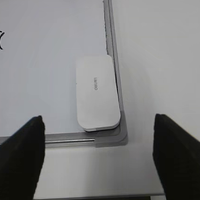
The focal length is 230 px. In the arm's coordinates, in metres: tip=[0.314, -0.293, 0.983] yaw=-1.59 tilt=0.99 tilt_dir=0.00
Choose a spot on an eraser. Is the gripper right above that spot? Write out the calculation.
Eraser: pixel (97, 93)
Spot straight below the gripper: (101, 188)
Offset right in the image ~ -0.005 m
Offset up in the image ~ 0.136 m
Image right, in the arm's axes = (cos(yaw), sin(yaw)) = (cos(-1.59), sin(-1.59)) = (-0.019, -1.000)
Image up, in the arm's axes = (-sin(yaw), cos(yaw)) = (1.000, -0.019)
Move = offset right * image right + offset up * image up = -0.005 * (-0.019, -1.000) + 0.136 * (1.000, -0.019) = (0.136, 0.002) m
New position = tip + move = (0.314, -0.293) + (0.136, 0.002) = (0.450, -0.291) m
Length of the move = sqrt(0.136**2 + 0.002**2) = 0.136 m
Lined up (within 0.02 m)? 0.136 >= 0.02, so no
